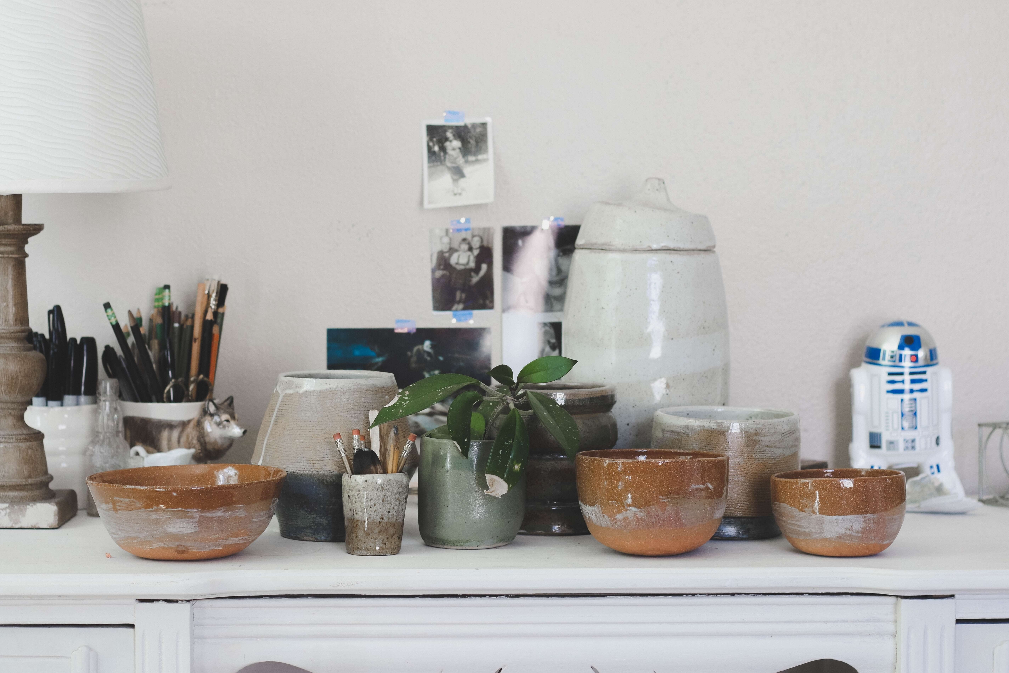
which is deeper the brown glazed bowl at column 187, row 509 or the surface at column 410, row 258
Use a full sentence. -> Of the brown glazed bowl at column 187, row 509 and the surface at column 410, row 258, the one farther from the camera is the surface at column 410, row 258.
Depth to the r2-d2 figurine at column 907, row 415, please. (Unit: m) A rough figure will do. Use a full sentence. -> The r2-d2 figurine at column 907, row 415 has a depth from the camera of 1.3 m.
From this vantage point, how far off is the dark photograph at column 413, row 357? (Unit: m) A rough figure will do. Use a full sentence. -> The estimated depth of the dark photograph at column 413, row 357 from the camera is 1.3 m.
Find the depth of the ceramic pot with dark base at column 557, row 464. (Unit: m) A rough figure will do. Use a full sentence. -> The distance from the camera to the ceramic pot with dark base at column 557, row 464 is 1.1 m.
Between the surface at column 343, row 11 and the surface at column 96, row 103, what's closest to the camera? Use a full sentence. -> Measured from the camera, the closer of the surface at column 343, row 11 and the surface at column 96, row 103 is the surface at column 96, row 103.
